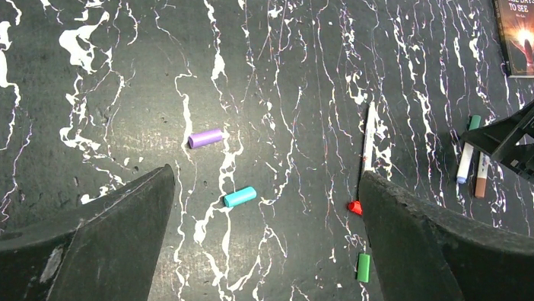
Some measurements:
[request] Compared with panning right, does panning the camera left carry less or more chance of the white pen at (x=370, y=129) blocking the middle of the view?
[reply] Less
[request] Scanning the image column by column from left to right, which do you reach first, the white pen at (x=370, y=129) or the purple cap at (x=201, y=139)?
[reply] The purple cap
